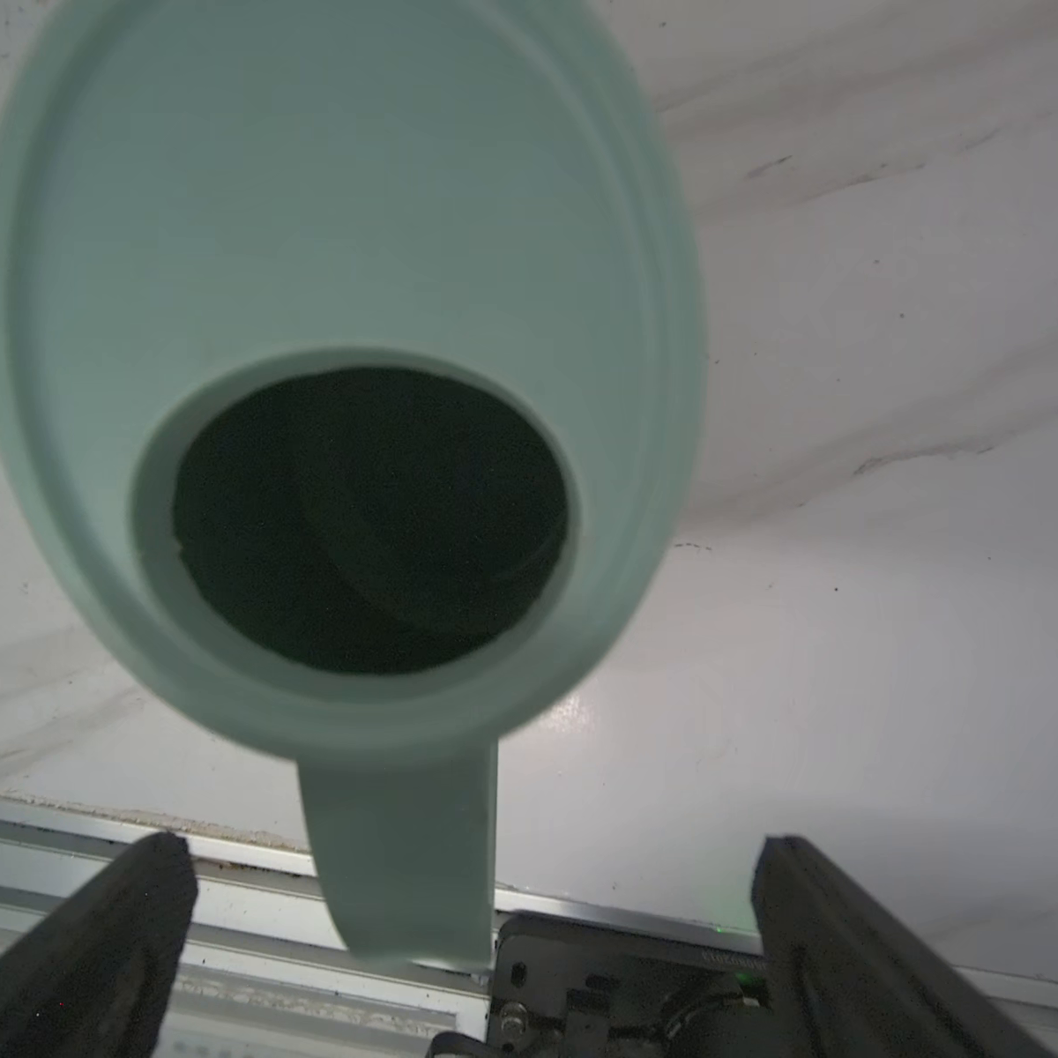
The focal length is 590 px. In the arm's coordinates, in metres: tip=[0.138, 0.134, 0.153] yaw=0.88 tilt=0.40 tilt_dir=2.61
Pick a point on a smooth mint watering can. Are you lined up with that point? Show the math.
Smooth mint watering can: at (300, 137)
Where the gripper would land: (507, 638)
Error right in the picture ~ -0.014 m
Error up in the picture ~ 0.086 m
Picture right, in the arm's axes = (cos(yaw), sin(yaw)) = (cos(0.88), sin(0.88)) = (0.637, 0.771)
Picture up, in the arm's axes = (-sin(yaw), cos(yaw)) = (-0.771, 0.637)
Move = error right * picture right + error up * picture up = -0.014 * (0.637, 0.771) + 0.086 * (-0.771, 0.637) = (-0.075, 0.044) m
Goal = tip + move = (0.138, 0.134) + (-0.075, 0.044) = (0.063, 0.178) m
Length of the move = sqrt((-0.075)**2 + 0.044**2) = 0.087 m
Lined up (within 0.02 m)? 0.087 >= 0.02, so no
